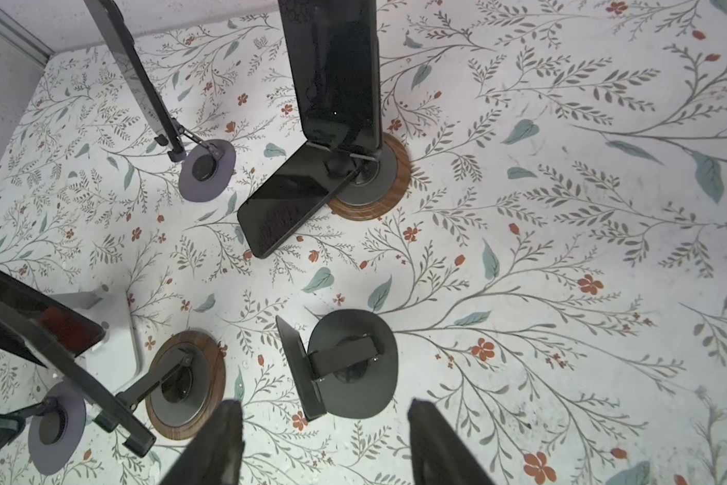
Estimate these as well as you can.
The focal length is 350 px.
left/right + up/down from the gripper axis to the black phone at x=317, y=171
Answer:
You'd move 1 cm left and 3 cm down.
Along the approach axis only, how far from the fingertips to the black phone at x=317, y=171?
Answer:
28 cm in the pointing direction.
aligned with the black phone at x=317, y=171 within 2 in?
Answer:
Yes.
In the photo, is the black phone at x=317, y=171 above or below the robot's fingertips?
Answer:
The black phone at x=317, y=171 appears above the robot's fingertips in the photo.
